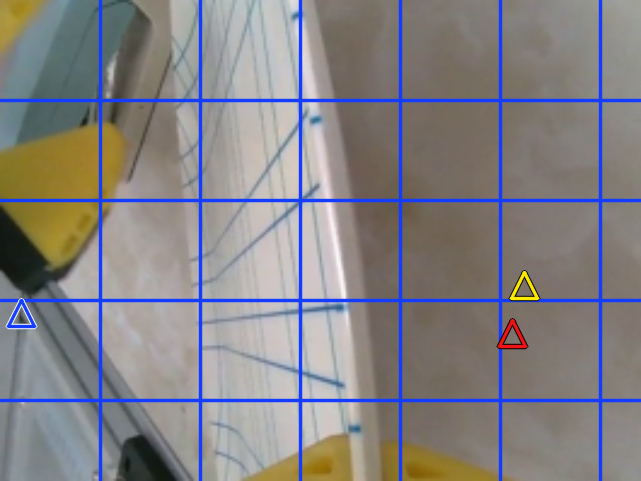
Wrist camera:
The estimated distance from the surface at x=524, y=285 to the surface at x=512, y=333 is 0.015 m.
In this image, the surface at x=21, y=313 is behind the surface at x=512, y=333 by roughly 0.346 m.
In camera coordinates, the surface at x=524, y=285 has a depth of 0.167 m.
